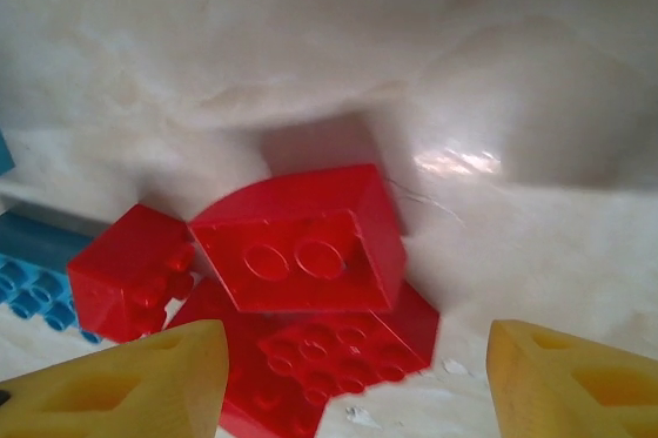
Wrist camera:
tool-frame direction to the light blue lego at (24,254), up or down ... down
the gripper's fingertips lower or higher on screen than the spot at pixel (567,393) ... higher
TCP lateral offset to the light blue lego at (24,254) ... left: 4.8 inches
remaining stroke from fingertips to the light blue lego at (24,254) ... 2.7 inches
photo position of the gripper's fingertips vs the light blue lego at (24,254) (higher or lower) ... lower
